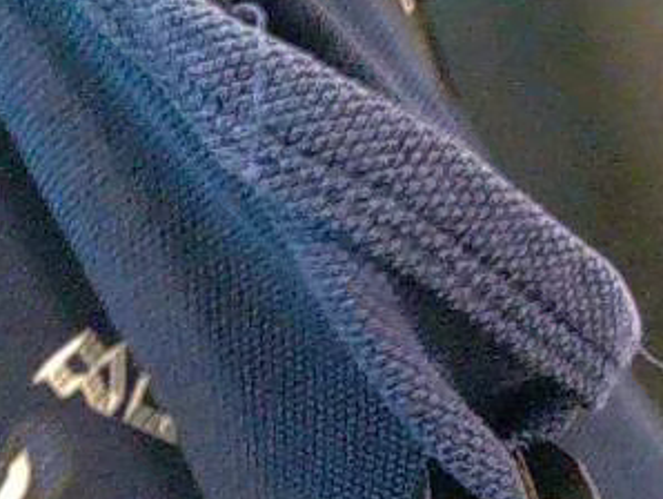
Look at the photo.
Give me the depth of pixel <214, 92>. Somewhere near 9.0 centimeters.
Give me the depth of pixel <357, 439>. Somewhere near 10.1 centimeters.
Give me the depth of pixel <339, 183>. Somewhere near 8.8 centimeters.
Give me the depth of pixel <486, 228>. Somewhere near 9.0 centimeters.
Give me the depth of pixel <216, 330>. Somewhere near 11.0 centimeters.
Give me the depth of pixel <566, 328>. Somewhere near 9.3 centimeters.
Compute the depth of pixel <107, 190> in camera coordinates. Around 11.1 centimeters.
